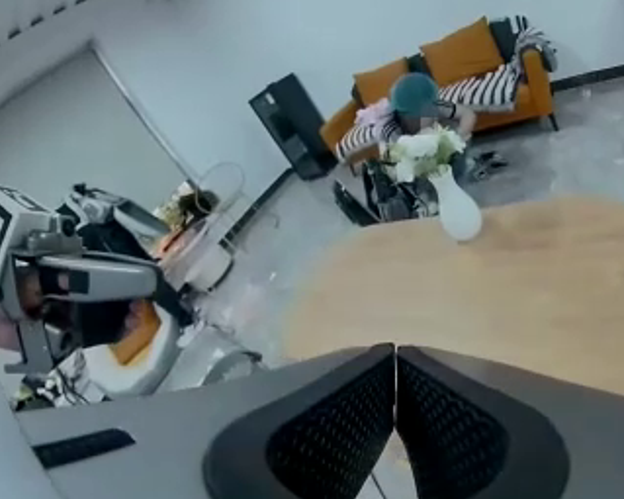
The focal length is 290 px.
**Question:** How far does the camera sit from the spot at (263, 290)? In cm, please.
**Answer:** About 216.7 cm.

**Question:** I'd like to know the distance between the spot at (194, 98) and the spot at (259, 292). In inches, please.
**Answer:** About 89.1 in.

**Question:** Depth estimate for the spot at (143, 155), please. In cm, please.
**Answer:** About 290.0 cm.

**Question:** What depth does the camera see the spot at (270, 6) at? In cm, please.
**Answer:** About 223.9 cm.

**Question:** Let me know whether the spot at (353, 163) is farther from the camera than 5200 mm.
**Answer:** No.

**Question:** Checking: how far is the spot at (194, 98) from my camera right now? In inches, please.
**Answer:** About 118.7 in.

